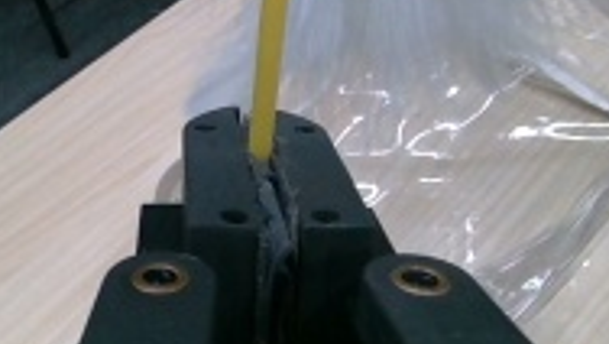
Question: Quick sanity check: the spot @ (477, 170) more than 1000 mm out from the camera?
Answer: no

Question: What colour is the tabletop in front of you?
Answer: The tabletop is light beige.

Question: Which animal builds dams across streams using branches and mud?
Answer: The beaver

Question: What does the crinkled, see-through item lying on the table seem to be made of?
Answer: Clear plastic

Question: distance from camera to the surface at (296, 209), in mm?
Answer: 87

Question: what's the real distance the spot @ (477, 170) to the surface at (176, 30)
(in mm)
Answer: 258

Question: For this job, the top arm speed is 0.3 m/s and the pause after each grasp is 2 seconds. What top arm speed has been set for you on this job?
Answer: 0.3 m/s

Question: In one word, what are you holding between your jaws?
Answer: Stick

